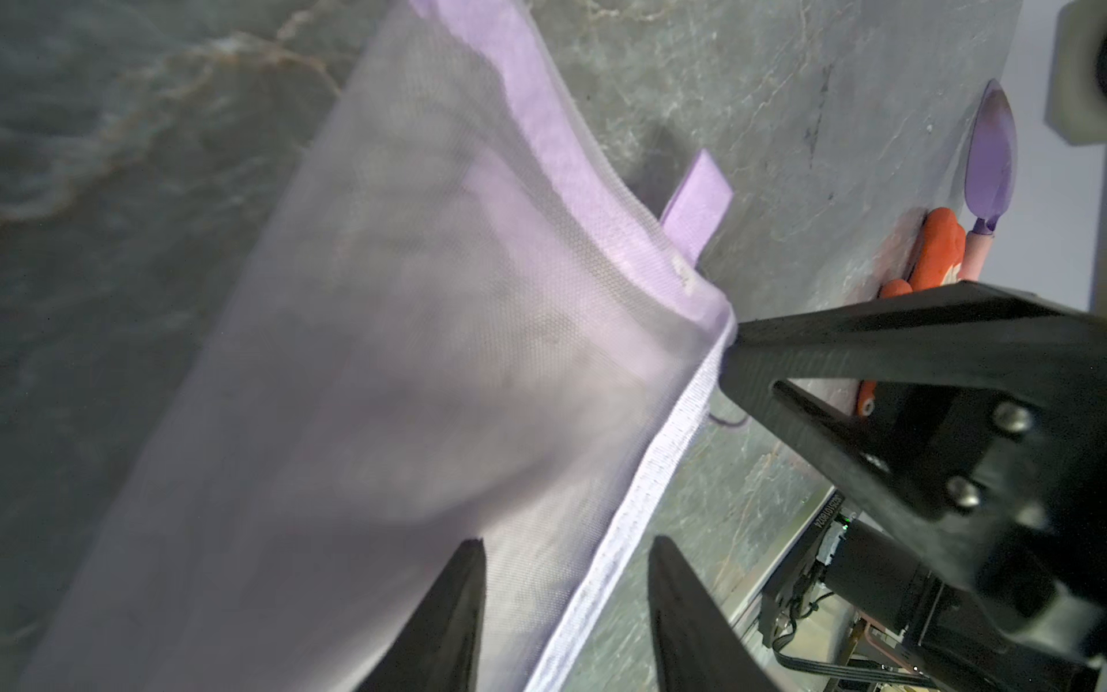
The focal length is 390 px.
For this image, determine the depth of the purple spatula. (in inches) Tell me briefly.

The estimated depth of the purple spatula from the camera is 12.3 in.

